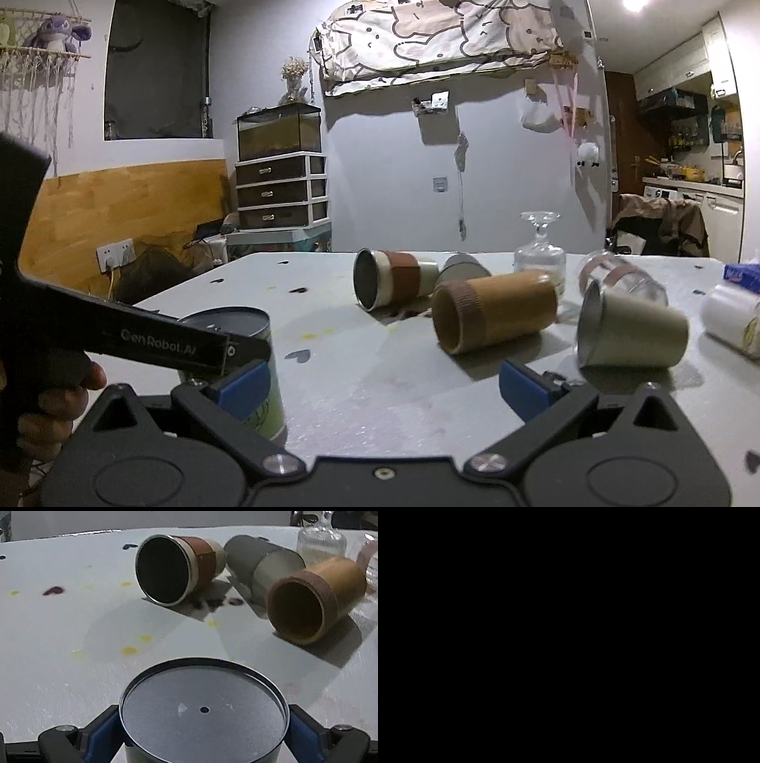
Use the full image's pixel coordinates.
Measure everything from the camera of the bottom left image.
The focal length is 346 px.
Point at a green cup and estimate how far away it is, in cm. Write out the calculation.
Location: (203, 723)
Opposite edges: (124, 732), (287, 732)
Apparent span = 287 - 124 = 163 px
Real span ~ 6.0 cm
Depth = focal length * real span / apparent span = 346 * 6.0 / 163 = 12.7 cm
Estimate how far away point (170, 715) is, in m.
0.127
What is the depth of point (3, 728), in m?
0.227
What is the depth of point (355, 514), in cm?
133.8
